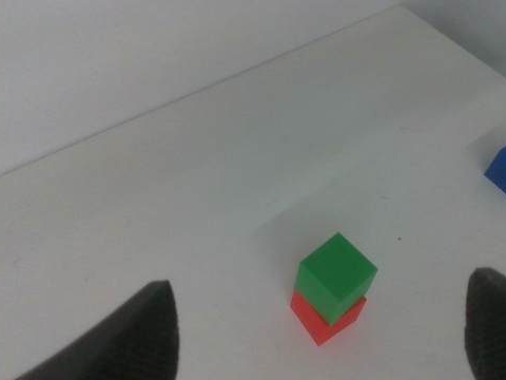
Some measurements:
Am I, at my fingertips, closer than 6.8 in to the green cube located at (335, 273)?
no
